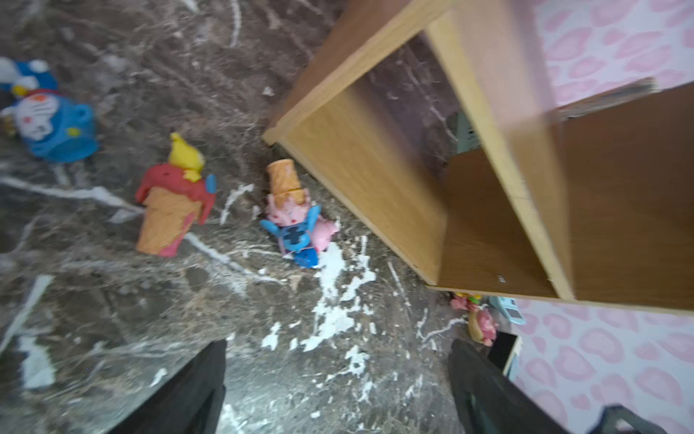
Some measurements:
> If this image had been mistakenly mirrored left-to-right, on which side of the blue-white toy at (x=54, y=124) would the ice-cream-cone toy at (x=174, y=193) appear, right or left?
Left.
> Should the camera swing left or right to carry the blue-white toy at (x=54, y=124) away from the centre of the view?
Right.
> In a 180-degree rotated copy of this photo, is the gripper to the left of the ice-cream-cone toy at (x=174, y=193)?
Yes.
